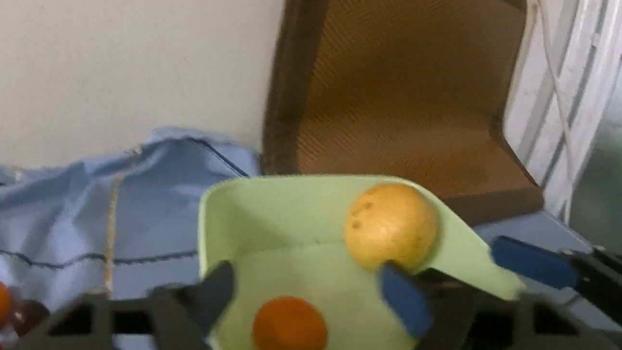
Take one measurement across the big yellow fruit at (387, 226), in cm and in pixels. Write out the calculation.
Real size ≈ 6.4 cm
Opposite edges: (344, 225), (438, 228)
Size in the image = √((438 − 344)² + (228 − 225)²) = 94 px
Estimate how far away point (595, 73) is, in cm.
36.2
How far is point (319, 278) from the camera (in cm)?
24.1
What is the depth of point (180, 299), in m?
0.095
